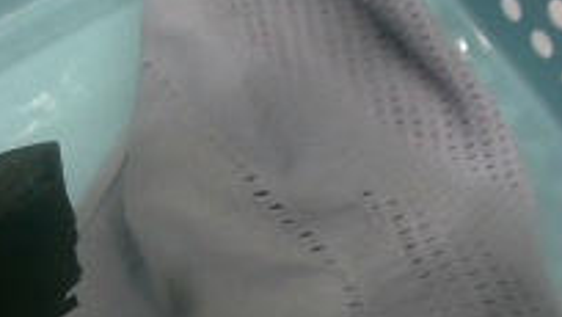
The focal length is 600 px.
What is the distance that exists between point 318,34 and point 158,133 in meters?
0.048

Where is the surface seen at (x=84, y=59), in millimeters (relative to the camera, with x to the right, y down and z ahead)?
(-69, -35, 212)

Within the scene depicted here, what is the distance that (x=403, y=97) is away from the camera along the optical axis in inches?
5.64

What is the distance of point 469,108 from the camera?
0.138 metres

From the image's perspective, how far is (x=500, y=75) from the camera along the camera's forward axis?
19.0 cm

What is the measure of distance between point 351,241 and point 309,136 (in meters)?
0.027

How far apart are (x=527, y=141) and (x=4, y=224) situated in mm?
156

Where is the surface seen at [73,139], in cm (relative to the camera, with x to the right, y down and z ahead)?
(-6.9, -0.7, 20.3)

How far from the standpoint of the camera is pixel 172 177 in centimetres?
13.1

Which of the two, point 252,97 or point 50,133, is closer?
point 252,97

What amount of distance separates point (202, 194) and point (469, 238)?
0.184 feet

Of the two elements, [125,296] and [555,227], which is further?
[555,227]

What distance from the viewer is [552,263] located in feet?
0.562

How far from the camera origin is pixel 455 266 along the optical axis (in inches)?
4.54

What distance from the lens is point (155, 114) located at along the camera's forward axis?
14.6 centimetres

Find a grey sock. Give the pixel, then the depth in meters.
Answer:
(331, 216), 0.123 meters

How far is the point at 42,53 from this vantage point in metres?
0.214

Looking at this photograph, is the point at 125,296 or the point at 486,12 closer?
the point at 125,296
